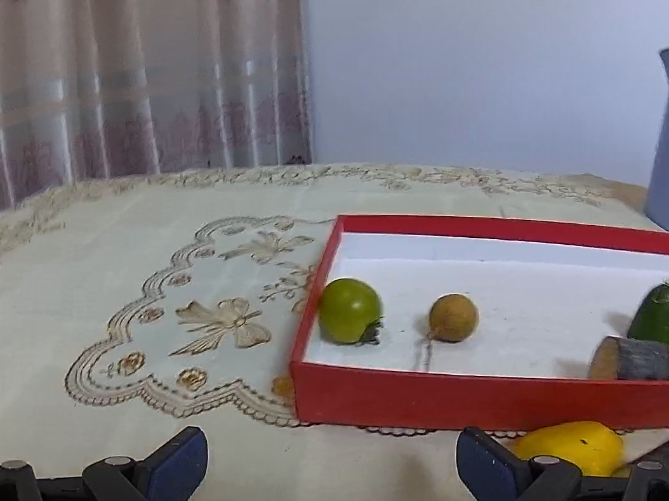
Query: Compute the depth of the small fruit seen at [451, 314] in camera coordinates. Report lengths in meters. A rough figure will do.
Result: ~0.25m
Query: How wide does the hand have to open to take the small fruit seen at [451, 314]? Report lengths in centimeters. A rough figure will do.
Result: ~3cm
